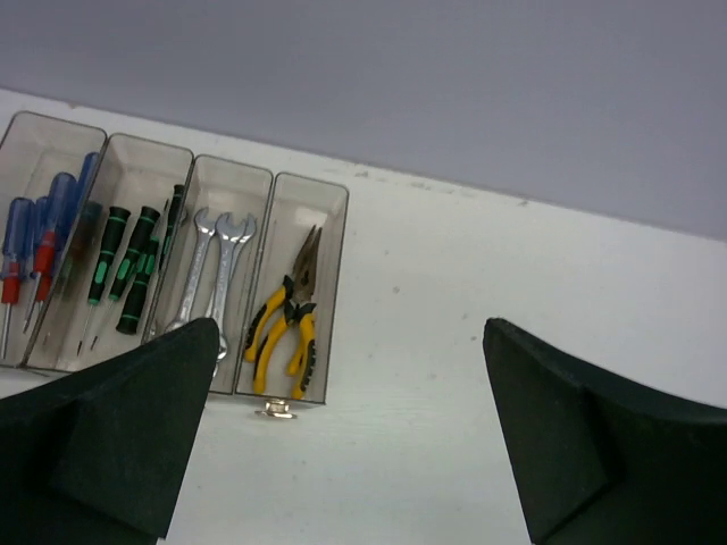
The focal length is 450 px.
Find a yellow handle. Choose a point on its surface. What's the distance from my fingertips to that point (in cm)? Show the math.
Where the fingertips would meet: at (349, 327), depth ~ 14.9 cm
Yellow handle: at (281, 326), depth ~ 44.2 cm
Ahead = object depth - fingertip depth = 44.2 - 14.9 = 29.3 cm
Right of the fingertips ~ -7.9 cm
Down from the fingertips ~ 3.1 cm
Straight-line distance = sqrt(ahead**2 + right**2 + down**2) = sqrt(29.3**2 + (-7.9)**2 + 3.1**2) = 30.5 cm
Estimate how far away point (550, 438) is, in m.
0.097
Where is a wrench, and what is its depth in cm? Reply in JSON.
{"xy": [206, 226], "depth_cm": 46.5}
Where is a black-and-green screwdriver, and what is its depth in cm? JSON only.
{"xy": [117, 220], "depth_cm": 42.7}
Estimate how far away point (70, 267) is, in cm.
39.8
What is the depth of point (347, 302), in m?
0.488
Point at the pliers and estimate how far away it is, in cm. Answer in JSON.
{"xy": [293, 295], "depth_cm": 45.7}
